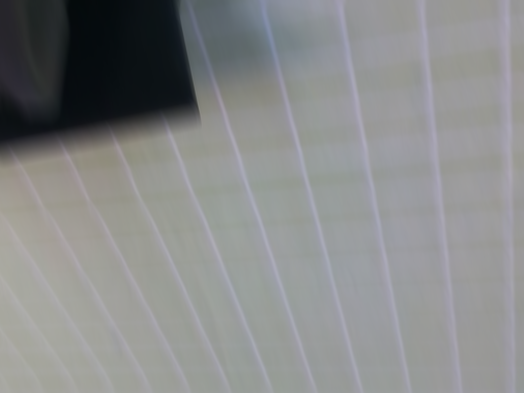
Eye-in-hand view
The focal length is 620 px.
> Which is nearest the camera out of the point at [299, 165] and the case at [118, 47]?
The case at [118, 47]
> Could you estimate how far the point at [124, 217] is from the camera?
Roughly 539 millimetres
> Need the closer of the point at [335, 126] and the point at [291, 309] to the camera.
The point at [335, 126]
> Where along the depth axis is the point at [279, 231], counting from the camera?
Roughly 529 millimetres
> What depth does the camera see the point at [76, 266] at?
Roughly 587 millimetres
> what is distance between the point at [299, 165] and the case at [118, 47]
Roughly 180 millimetres
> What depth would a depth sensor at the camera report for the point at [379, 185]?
Roughly 484 millimetres
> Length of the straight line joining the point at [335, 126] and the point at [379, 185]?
Roughly 64 millimetres
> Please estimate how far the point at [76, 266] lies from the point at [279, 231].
Roughly 200 millimetres
